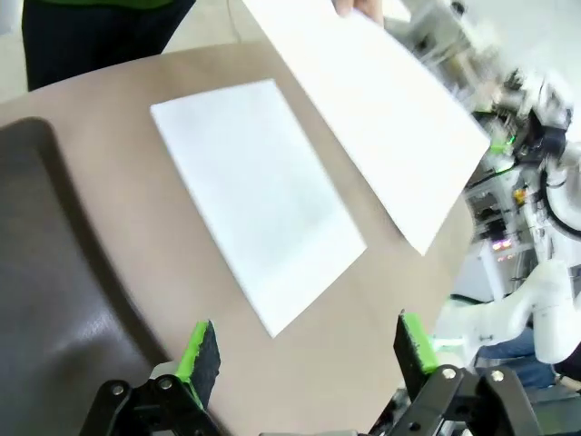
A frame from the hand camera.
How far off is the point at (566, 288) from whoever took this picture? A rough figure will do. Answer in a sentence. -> The depth is 580 mm.
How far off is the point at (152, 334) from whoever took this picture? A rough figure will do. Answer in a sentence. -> The depth is 255 mm.
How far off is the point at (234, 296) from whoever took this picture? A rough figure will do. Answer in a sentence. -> The depth is 345 mm.
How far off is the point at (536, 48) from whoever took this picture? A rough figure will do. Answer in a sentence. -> The depth is 3226 mm.
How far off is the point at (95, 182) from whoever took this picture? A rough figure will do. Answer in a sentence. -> The depth is 283 mm.
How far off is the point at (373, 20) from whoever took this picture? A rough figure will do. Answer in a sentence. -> The depth is 308 mm.
